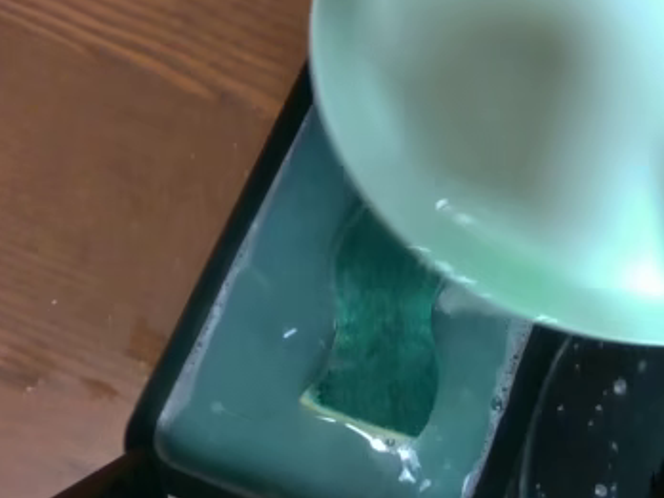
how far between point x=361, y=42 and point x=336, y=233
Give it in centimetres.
18.4
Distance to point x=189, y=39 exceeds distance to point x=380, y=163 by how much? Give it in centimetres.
19.9
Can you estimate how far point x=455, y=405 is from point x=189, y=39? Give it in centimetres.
27.6
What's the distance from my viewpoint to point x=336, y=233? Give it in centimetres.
36.7
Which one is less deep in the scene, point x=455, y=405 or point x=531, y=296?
point x=531, y=296
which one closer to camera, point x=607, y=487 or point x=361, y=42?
point x=361, y=42
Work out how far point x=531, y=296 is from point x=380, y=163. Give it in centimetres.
6.6
